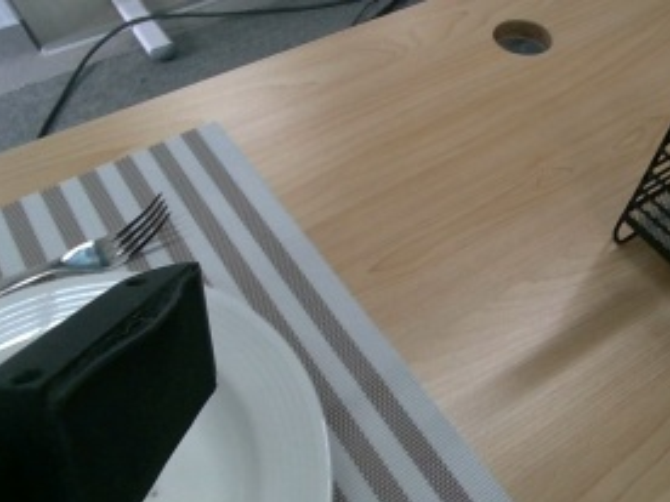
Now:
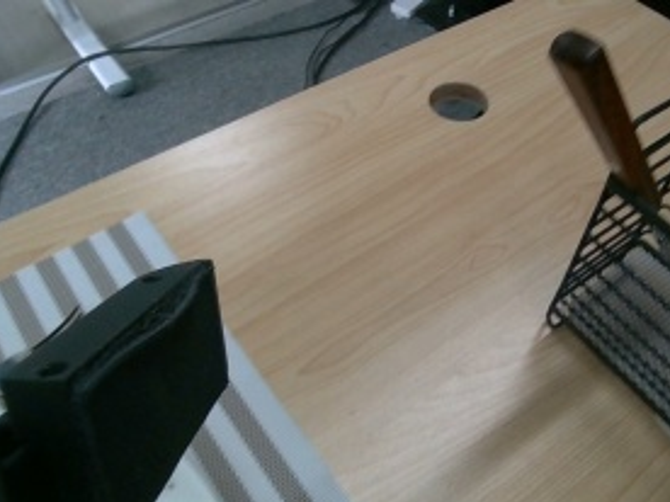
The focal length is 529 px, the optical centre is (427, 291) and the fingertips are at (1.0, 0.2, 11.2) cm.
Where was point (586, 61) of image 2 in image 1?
out of view
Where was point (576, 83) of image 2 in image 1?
out of view
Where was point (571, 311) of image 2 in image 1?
[643, 224]
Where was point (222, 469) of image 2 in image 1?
[298, 346]
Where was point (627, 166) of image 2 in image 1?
out of view
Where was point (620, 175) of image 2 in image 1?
out of view
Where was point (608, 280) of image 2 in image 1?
out of view
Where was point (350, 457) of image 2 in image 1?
[422, 347]
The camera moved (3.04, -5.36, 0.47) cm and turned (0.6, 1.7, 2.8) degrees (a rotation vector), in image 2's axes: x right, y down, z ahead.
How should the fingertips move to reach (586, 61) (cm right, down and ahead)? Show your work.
Same point in image 1: out of view, so can't triangulate
Depth ≈ 14.7 cm
Right of the camera = (x − centre x) × depth / focal length = (586 − 427) × 14.7 / 529 = 4.4 cm
Down from the camera = (y − centre y) × depth / focal length = (61 − 291) × 14.7 / 529 = -6.4 cm
Offset = (right, down, depth) − fingertips = (4.4, -6.4, 14.7) − (1.0, 0.2, 11.2) = (3.4, -6.6, 3.5) cm
Between the fingers? no
